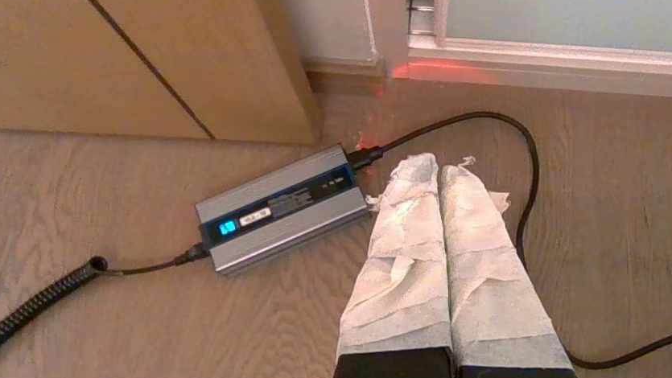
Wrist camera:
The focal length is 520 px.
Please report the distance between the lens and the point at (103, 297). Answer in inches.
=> I'd estimate 30.7 inches.
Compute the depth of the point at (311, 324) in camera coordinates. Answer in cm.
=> The camera is 72.1 centimetres from the point at (311, 324).
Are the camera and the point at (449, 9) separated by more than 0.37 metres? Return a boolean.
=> True
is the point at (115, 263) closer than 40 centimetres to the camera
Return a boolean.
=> False
